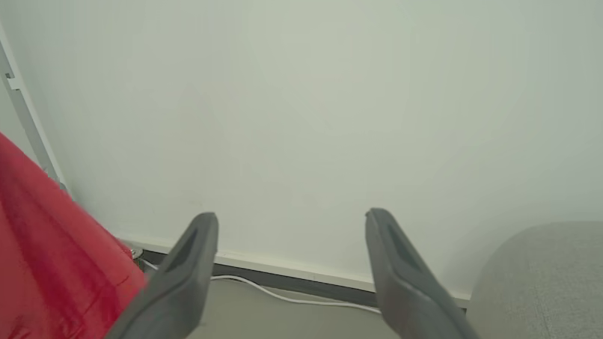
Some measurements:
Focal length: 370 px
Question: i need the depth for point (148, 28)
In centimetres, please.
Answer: 67.2 centimetres

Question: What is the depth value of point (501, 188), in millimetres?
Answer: 602 millimetres

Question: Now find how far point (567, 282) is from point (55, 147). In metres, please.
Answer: 1.053 metres

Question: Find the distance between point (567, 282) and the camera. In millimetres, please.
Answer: 354 millimetres

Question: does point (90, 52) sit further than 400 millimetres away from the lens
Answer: yes

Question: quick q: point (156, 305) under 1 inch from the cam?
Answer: no

